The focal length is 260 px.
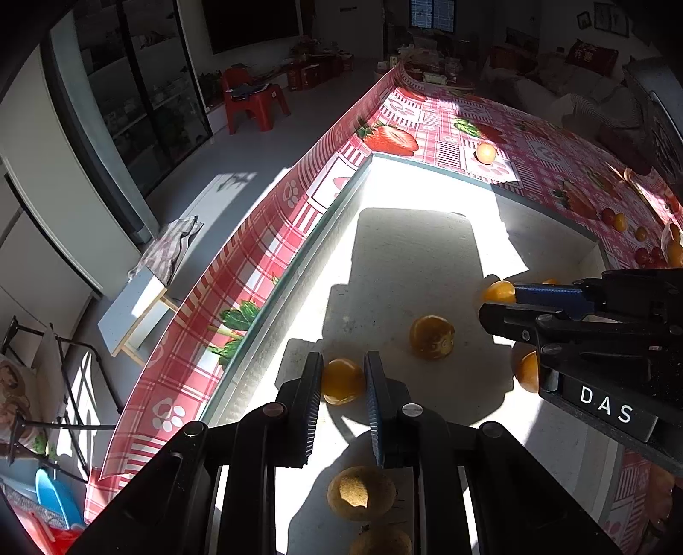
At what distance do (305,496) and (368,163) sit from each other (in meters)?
0.209

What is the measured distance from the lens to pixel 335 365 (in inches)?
4.49

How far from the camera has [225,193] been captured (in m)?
1.157

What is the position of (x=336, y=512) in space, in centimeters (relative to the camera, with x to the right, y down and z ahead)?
(-0.3, 8.6, 7.6)

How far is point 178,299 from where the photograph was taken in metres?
0.831

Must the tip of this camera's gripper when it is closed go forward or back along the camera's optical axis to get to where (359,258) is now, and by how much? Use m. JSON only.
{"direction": "forward", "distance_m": 0.034}

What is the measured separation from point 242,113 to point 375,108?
1.991 meters

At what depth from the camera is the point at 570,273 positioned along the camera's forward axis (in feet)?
0.507

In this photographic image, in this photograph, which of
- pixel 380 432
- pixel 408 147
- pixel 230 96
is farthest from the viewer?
pixel 230 96

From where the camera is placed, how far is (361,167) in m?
0.170

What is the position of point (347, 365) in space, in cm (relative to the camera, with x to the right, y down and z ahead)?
(0.2, 3.3, 11.4)

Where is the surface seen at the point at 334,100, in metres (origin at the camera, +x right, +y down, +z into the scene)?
(-0.083, -1.717, 1.916)

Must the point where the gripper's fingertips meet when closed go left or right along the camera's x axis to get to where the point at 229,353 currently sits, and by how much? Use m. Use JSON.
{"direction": "left", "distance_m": 0.059}

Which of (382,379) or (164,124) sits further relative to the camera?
(164,124)

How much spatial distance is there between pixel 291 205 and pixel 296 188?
0.013 metres

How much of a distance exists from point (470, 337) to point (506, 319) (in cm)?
2.7

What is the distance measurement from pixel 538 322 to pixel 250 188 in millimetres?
1317

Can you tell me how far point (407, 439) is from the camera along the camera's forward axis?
0.229 feet

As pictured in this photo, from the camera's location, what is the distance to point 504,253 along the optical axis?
165 mm

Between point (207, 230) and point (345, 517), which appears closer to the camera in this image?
point (345, 517)

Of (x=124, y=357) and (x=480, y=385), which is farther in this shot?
(x=124, y=357)

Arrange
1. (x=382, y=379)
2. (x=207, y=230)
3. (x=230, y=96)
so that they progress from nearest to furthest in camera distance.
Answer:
(x=382, y=379), (x=207, y=230), (x=230, y=96)

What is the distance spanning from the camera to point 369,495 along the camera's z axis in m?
0.077

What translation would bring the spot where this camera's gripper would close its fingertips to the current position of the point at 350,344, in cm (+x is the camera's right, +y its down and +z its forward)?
(0.4, -0.8, 0.4)

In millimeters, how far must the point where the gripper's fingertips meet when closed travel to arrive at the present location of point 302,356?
21

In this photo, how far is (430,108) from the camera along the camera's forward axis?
0.349 m

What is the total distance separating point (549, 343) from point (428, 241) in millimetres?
113
